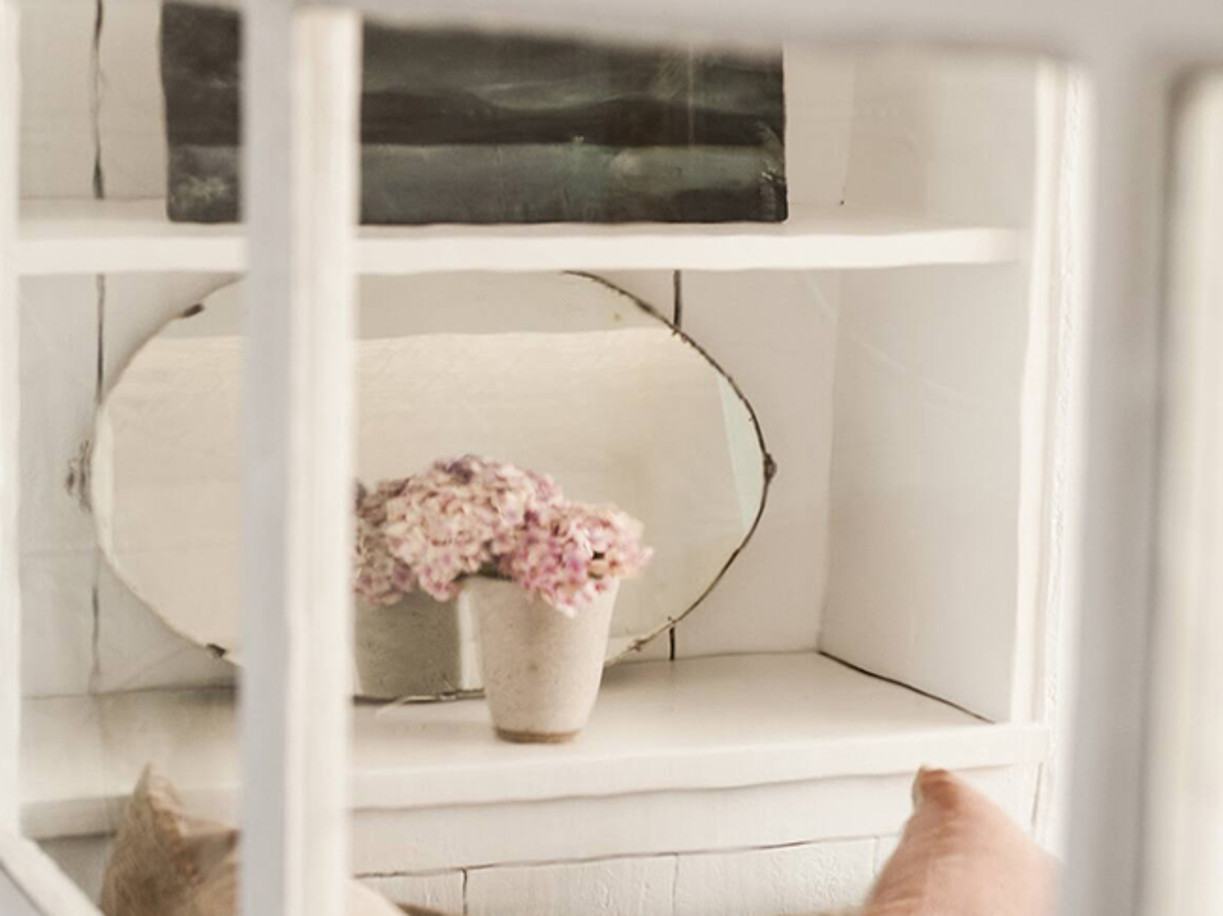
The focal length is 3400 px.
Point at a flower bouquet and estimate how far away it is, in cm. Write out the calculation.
Pixel: (507, 580)
Endpoints: (399, 478), (599, 672)
Span in the image = sqrt((599 - 399)**2 + (672 - 478)**2) = 279 px
Real span ~ 17.2 cm
Depth = focal length * real span / span in the image = 3400 * 17.2 / 279 = 209.6 cm
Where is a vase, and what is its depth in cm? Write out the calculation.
Pixel: (537, 661)
Endpoints: (508, 580), (563, 742)
Span in the image = sqrt((563 - 508)**2 + (742 - 580)**2) = 171 px
Real span ~ 10.5 cm
Depth = focal length * real span / span in the image = 3400 * 10.5 / 171 = 208.8 cm
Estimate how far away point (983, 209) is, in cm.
168.8
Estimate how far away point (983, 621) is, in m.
1.71
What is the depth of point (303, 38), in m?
2.17
